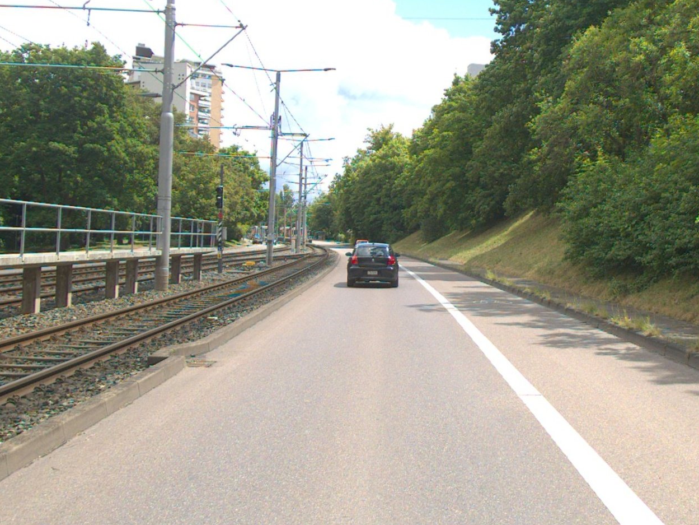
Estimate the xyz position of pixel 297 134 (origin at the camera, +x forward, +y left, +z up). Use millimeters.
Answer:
(52598, 2993, 7087)

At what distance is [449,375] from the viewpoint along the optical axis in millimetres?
10627

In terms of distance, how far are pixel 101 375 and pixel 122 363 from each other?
91 centimetres

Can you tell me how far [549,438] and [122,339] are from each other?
8.98 metres

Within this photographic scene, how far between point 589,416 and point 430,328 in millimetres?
8121

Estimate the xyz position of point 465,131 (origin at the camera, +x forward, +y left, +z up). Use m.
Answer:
(78.29, -10.16, 10.86)

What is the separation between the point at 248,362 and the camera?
37.9 feet

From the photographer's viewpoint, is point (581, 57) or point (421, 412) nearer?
point (421, 412)

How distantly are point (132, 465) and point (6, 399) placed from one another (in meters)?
3.04

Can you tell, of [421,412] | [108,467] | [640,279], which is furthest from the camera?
[640,279]

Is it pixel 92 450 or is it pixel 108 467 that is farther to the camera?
pixel 92 450

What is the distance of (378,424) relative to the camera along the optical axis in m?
7.67

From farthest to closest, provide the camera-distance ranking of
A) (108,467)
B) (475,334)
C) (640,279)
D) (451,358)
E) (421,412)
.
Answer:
(640,279)
(475,334)
(451,358)
(421,412)
(108,467)

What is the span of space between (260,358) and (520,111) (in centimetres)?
3937

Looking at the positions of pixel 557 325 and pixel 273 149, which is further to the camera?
pixel 273 149

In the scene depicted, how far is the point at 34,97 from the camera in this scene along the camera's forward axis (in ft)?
263

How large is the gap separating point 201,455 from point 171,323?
35.6 ft

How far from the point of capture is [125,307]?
20.5m

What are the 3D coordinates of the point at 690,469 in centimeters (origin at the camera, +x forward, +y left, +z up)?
(621, -239, -139)

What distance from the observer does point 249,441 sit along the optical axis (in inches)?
278

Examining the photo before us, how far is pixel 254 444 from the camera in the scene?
6985 millimetres

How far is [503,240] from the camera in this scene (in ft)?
190

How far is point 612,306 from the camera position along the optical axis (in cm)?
1902
